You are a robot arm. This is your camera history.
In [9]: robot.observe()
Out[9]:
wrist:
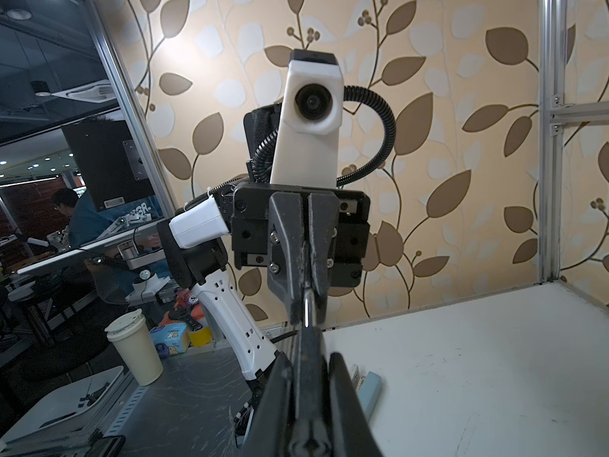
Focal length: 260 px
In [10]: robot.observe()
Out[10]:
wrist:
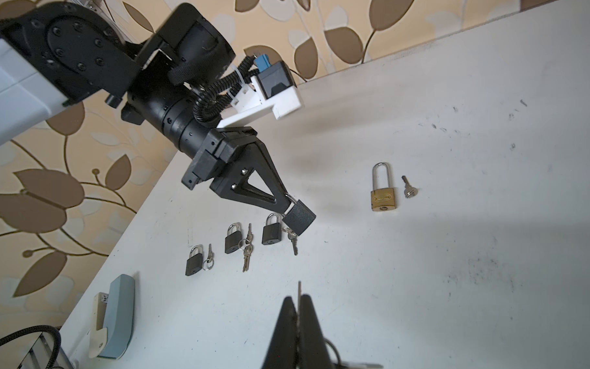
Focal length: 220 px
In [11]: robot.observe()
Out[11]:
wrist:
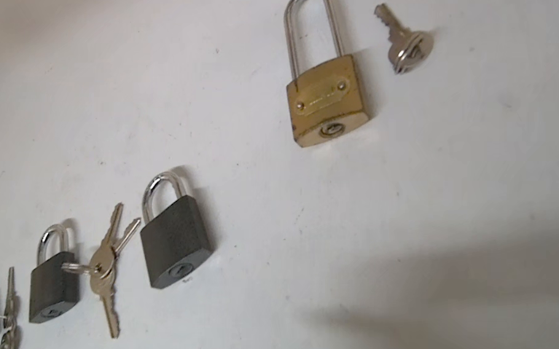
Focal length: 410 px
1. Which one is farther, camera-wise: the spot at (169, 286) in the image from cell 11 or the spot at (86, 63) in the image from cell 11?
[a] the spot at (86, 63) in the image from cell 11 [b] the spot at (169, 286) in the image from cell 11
a
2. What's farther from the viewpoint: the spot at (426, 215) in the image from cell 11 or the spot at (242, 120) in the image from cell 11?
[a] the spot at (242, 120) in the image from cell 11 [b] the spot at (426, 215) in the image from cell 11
a
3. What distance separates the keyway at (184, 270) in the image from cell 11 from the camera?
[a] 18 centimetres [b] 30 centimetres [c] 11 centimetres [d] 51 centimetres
a
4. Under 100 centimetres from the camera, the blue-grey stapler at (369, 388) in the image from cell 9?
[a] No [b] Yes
b
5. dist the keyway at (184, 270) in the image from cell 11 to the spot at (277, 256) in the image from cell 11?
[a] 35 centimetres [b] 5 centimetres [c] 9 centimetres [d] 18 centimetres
b
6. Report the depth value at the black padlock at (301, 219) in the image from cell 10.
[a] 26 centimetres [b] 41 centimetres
a
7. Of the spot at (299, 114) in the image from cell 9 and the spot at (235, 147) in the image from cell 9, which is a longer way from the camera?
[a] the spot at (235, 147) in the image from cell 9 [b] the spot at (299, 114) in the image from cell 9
a
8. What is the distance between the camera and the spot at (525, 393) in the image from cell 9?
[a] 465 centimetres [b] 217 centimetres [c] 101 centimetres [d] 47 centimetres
d
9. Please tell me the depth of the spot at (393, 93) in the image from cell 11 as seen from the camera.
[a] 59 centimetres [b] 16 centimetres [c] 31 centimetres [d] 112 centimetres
b
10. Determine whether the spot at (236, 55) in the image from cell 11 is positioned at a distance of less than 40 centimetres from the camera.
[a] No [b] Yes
b
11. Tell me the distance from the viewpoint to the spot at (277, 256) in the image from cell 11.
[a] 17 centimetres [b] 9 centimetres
a
